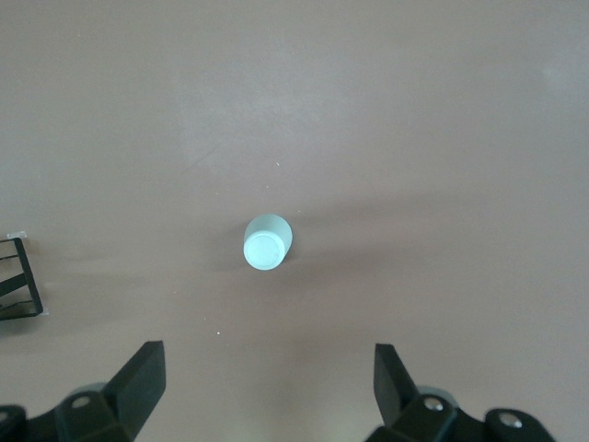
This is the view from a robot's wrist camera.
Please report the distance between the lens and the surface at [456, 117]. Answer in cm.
54 cm
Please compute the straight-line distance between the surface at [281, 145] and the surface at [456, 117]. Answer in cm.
27 cm
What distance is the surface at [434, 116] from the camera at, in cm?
54 cm
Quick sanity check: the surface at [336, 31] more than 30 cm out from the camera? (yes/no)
Yes
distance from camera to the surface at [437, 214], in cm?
56 cm
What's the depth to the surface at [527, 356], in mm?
613 mm
